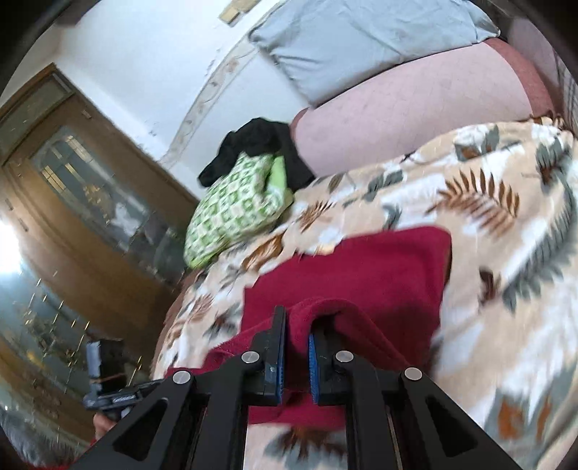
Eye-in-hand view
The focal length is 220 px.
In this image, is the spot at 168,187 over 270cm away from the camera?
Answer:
no
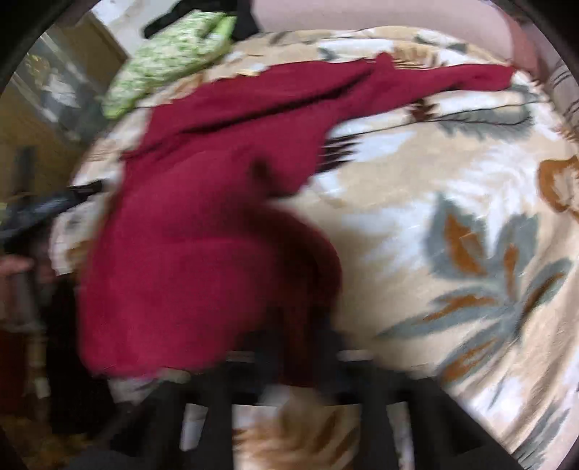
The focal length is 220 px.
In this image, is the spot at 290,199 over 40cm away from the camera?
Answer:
no
